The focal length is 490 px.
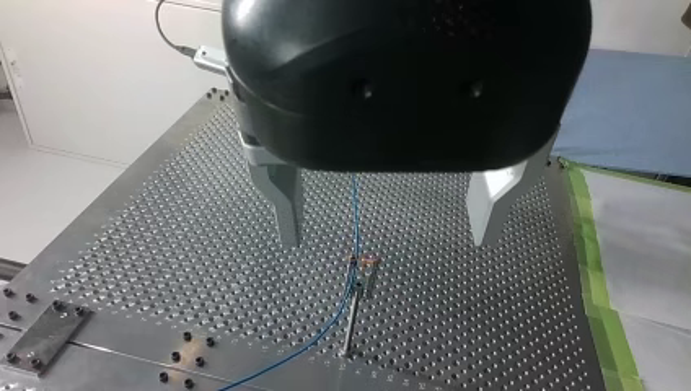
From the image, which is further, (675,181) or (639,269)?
(675,181)

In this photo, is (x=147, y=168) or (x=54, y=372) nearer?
(x=54, y=372)

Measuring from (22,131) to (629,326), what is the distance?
7.765 feet

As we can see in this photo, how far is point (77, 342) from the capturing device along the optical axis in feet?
1.953

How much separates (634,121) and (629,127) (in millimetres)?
28

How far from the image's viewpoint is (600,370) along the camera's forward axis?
0.658m

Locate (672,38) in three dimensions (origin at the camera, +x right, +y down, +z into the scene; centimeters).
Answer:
(92.3, -49.7, 142.3)

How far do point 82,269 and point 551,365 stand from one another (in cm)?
64.8

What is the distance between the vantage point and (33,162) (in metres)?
1.980

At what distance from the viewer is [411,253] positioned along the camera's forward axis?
2.607 ft

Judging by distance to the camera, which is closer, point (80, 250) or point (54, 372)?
point (54, 372)

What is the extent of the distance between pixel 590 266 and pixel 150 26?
1453mm

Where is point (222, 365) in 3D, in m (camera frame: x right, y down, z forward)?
(-0.154, 0.186, 0.596)

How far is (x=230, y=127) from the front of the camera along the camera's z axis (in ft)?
3.400

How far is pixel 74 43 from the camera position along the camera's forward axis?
5.529ft

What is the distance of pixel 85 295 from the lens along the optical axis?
653 mm

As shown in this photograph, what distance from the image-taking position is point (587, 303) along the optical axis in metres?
0.753
